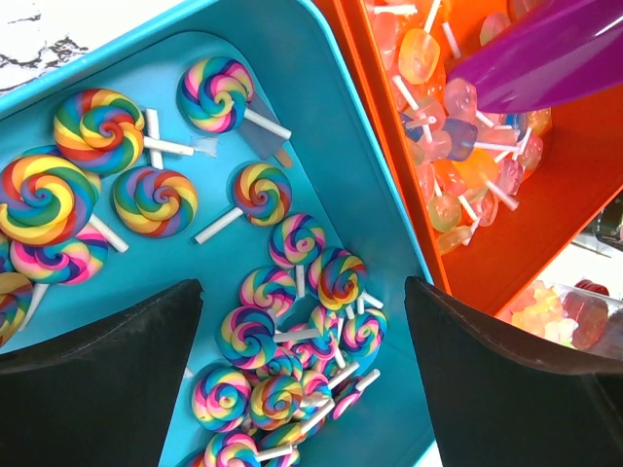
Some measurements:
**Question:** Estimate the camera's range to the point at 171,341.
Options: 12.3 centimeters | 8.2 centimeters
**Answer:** 12.3 centimeters

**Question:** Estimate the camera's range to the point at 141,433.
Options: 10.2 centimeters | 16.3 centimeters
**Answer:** 10.2 centimeters

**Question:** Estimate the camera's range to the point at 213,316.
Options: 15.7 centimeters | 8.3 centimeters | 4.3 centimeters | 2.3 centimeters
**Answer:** 15.7 centimeters

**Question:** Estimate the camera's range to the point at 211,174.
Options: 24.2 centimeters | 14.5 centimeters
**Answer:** 14.5 centimeters

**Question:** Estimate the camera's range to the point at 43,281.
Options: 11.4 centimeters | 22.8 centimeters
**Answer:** 11.4 centimeters

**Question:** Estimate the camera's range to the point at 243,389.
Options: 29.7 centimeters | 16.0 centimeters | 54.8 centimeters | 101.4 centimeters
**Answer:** 16.0 centimeters

